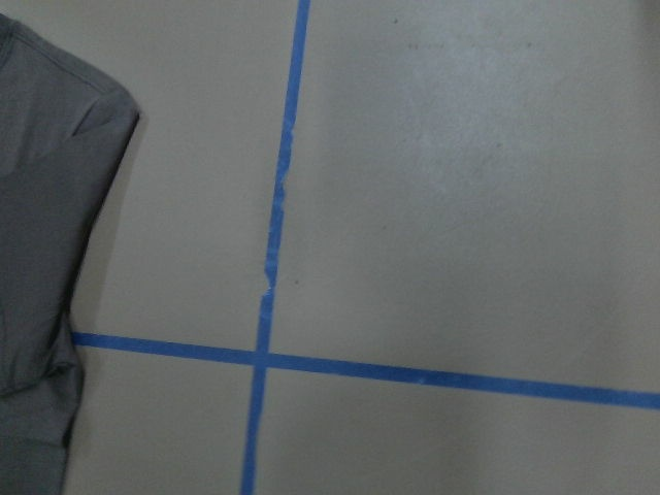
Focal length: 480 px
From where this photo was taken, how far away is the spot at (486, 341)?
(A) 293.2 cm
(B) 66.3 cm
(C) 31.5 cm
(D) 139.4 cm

C

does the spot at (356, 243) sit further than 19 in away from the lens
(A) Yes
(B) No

B

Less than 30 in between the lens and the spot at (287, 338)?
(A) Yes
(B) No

A

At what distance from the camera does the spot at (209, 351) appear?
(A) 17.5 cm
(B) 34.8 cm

B

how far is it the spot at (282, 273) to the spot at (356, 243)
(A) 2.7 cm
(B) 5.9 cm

B

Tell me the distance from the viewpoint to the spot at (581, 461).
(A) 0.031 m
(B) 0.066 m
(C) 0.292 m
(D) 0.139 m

C

